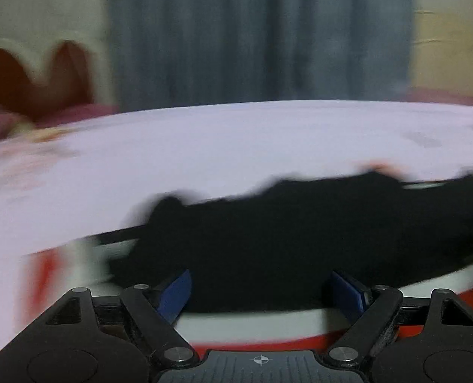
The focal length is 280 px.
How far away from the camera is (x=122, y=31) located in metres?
1.123

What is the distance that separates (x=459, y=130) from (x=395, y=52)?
114.1 cm

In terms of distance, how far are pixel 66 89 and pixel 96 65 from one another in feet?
0.670

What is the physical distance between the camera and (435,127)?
1.184 feet

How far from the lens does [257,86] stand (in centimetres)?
137.7

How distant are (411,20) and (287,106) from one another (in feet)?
4.510

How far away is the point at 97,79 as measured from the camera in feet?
4.077

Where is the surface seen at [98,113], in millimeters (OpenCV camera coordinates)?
(-691, -393, 1263)

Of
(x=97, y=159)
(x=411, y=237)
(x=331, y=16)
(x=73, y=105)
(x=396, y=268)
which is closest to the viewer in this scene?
(x=396, y=268)

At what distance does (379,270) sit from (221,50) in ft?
4.386

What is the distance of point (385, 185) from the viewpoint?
230 millimetres

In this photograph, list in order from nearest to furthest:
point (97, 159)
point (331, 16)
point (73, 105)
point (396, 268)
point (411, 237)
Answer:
1. point (396, 268)
2. point (411, 237)
3. point (97, 159)
4. point (331, 16)
5. point (73, 105)

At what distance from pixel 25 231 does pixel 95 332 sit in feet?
0.648

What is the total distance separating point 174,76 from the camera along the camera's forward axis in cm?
128.3

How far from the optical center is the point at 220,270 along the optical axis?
0.157 m

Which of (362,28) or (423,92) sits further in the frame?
(423,92)

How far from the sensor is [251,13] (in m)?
1.171

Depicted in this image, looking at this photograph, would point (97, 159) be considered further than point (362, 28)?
No

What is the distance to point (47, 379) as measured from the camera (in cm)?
4.3

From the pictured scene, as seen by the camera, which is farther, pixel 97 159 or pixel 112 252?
pixel 97 159

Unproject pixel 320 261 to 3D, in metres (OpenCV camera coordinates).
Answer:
(0.049, 0.041, 0.158)

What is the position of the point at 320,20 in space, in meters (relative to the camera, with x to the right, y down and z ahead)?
(0.375, -0.824, 1.129)

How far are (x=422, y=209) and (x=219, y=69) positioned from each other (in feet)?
4.229
